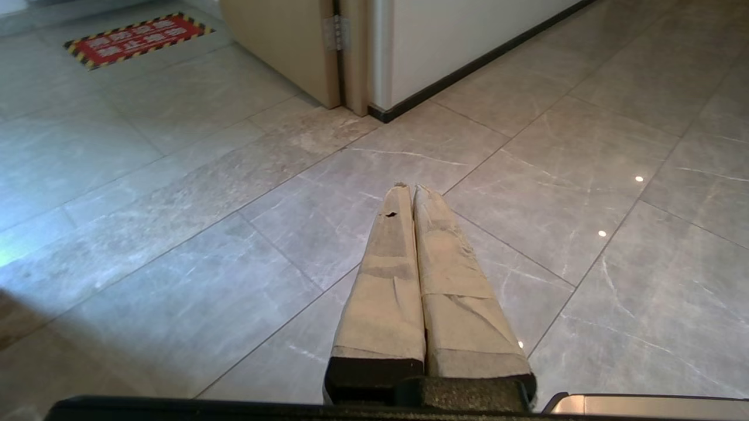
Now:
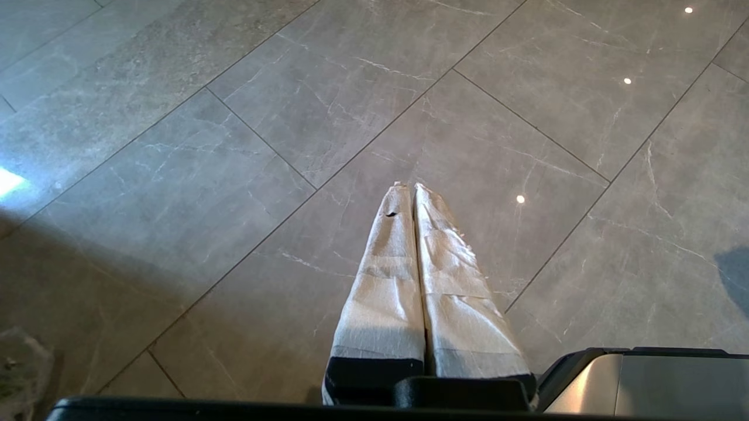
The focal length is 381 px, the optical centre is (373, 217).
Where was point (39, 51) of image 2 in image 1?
[108, 185]
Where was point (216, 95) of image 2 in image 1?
[245, 217]
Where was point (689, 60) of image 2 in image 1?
[622, 197]
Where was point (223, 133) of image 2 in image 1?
[247, 246]
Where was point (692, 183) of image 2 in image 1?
[646, 289]
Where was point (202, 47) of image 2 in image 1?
[237, 183]
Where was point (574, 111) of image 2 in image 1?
[538, 233]
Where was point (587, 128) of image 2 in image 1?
[550, 245]
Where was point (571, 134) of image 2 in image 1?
[537, 249]
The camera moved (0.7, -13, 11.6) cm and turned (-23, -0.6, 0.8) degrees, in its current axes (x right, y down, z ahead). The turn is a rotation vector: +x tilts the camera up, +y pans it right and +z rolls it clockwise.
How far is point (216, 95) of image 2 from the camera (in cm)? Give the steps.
In image 1: (245, 217)
Lens distortion: small
Corrected for the turn = (245, 217) rotated by (23, 0.6, -0.8) degrees = (238, 58)
Parallax in y = 58 − 95 = -37 px
Pixels from centre = 58 − 217 = -159 px
Depth = (focal length × move down − pixels from centre × move ahead) / parallax = (381 × (-13) − (-159) × 11.6) / (-37) = (-4953 − (-1844.4)) / (-37) = -3108.6 / (-37) = 84.0 cm
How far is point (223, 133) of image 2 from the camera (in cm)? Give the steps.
In image 1: (247, 246)
Lens distortion: small
Corrected for the turn = (247, 246) rotated by (23, 0.6, -0.8) degrees = (244, 90)
Parallax in y = 90 − 133 = -43 px
Pixels from centre = 90 − 217 = -127 px
Depth = (focal length × move down − pixels from centre × move ahead) / parallax = (381 × (-13) − (-127) × 11.6) / (-43) = (-4953 − (-1473.2)) / (-43) = -3479.8 / (-43) = 80.9 cm
